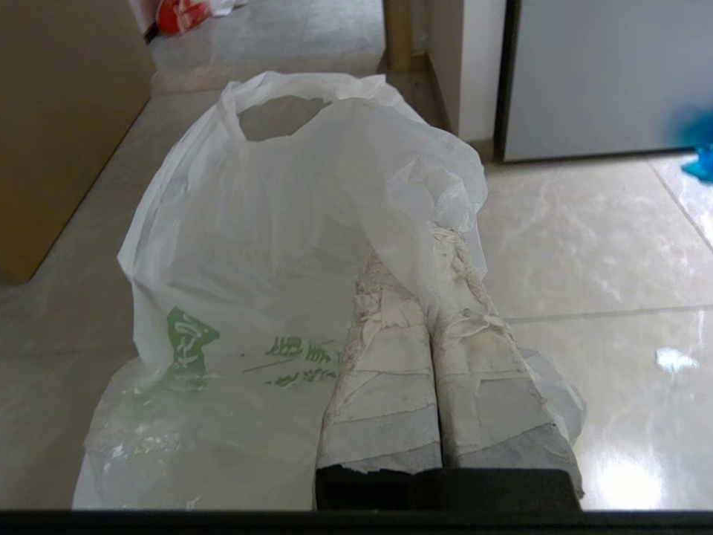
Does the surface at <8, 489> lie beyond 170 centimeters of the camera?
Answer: nope
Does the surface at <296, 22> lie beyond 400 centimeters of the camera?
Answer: nope
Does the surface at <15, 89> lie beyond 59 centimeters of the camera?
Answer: yep
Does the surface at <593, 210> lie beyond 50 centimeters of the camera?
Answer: yep
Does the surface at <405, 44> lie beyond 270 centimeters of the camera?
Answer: nope
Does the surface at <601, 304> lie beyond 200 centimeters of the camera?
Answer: nope
